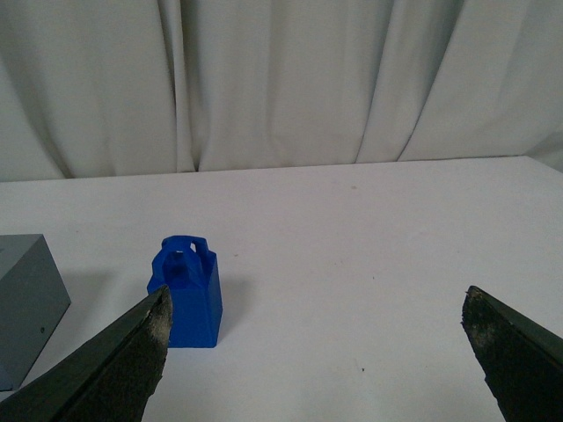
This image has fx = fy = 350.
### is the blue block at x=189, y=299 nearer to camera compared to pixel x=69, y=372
No

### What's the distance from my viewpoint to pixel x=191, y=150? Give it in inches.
22.9

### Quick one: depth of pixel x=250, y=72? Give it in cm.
51.1

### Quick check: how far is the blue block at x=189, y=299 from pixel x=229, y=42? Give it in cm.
36.6

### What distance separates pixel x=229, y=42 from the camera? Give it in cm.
47.8

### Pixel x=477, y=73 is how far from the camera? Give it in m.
0.557

